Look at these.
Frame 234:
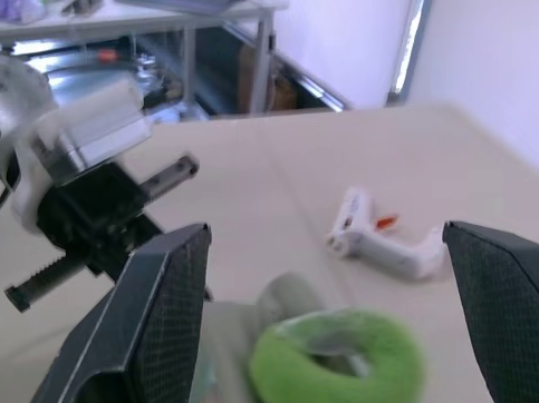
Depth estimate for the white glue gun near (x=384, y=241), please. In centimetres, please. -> About 48.0 cm
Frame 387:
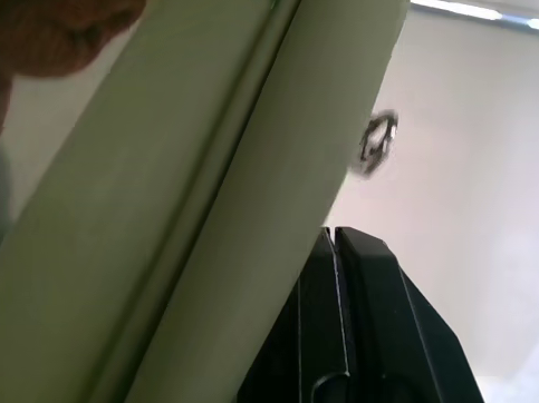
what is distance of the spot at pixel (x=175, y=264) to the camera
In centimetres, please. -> About 6.5 cm
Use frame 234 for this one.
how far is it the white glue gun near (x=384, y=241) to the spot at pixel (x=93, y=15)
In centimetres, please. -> About 107.4 cm
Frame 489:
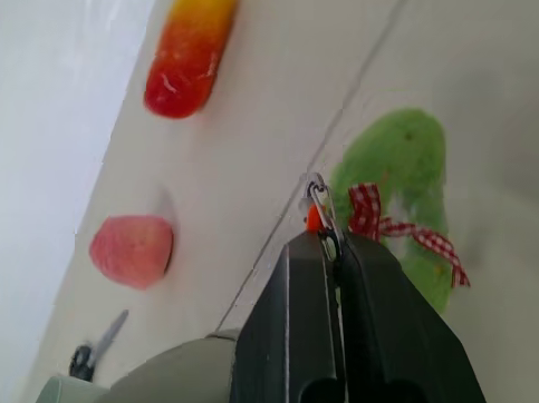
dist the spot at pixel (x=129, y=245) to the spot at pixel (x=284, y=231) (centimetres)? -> About 15.9 cm
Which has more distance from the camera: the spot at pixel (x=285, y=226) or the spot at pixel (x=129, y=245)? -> The spot at pixel (x=129, y=245)
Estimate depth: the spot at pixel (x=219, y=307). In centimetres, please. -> About 29.7 cm
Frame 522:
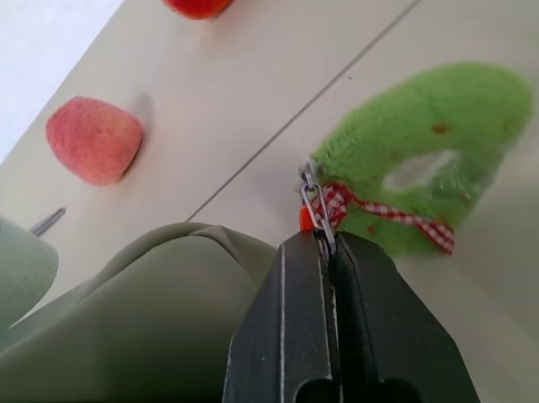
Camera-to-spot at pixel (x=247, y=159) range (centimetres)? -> About 24.7 cm
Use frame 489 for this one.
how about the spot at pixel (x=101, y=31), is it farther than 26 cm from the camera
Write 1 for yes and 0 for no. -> 1
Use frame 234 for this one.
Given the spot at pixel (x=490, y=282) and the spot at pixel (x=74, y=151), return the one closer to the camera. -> The spot at pixel (x=490, y=282)
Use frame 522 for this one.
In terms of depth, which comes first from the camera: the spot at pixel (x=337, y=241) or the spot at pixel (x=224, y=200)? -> The spot at pixel (x=337, y=241)
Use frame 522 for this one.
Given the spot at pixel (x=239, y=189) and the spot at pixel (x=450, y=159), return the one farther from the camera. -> The spot at pixel (x=239, y=189)
